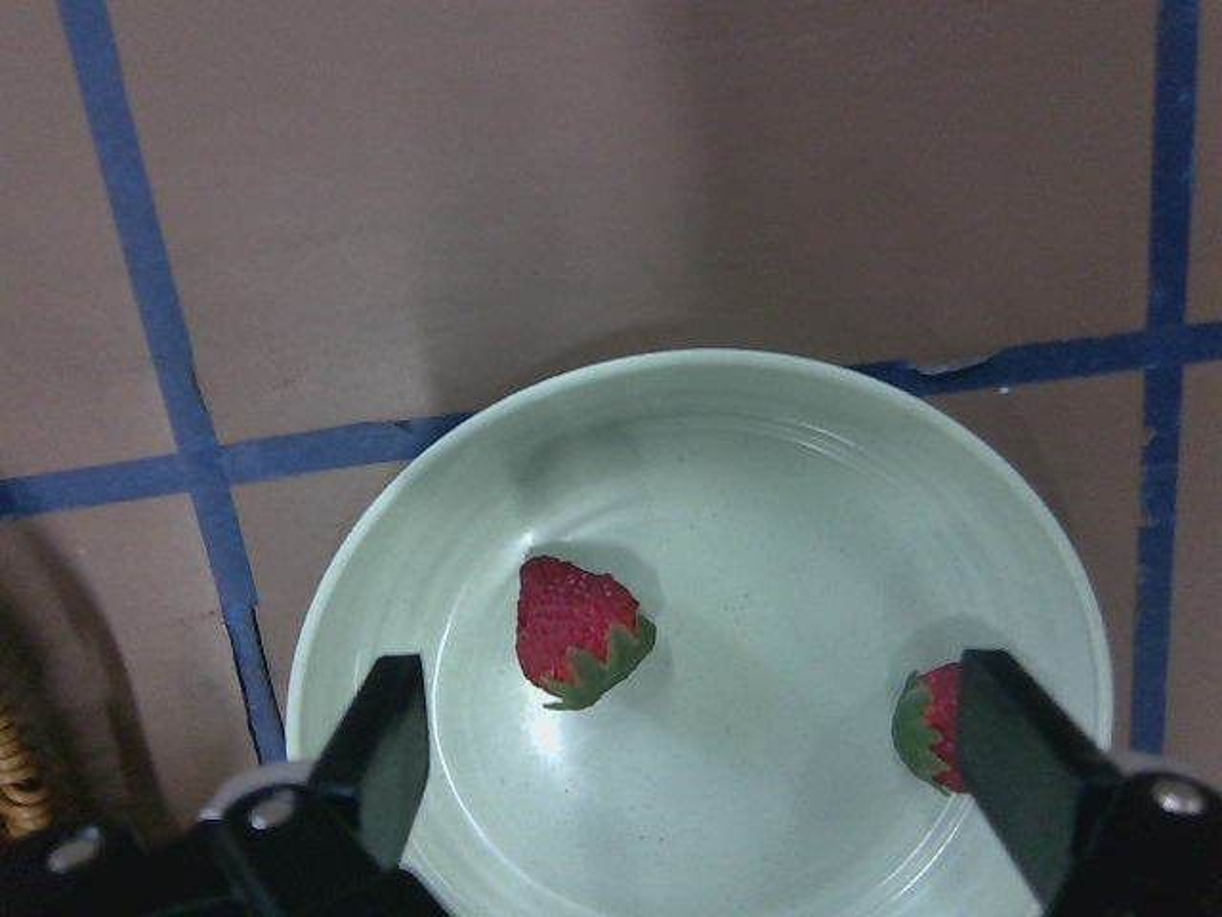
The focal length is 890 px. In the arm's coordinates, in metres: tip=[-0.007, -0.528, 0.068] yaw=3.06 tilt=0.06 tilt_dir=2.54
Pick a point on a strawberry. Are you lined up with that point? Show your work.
Strawberry: at (583, 635)
Going straight down, the gripper lands at: (665, 554)
Gap right in the picture ≈ -0.019 m
Gap up in the picture ≈ -0.010 m
Picture right, in the arm's axes = (cos(yaw), sin(yaw)) = (cos(3.06), sin(3.06)) = (-0.997, 0.082)
Picture up, in the arm's axes = (-sin(yaw), cos(yaw)) = (-0.082, -0.997)
Move = gap right × picture right + gap up × picture up = -0.019 × (-0.997, 0.082) + (-0.010) × (-0.082, -0.997) = (0.020, 0.008) m
New position = tip + move = (-0.007, -0.528) + (0.020, 0.008) = (0.013, -0.520) m
Distance to move = √(0.020² + 0.008²) = 0.022 m
Lined up (within 0.02 m)? 0.022 ≥ 0.02, so no
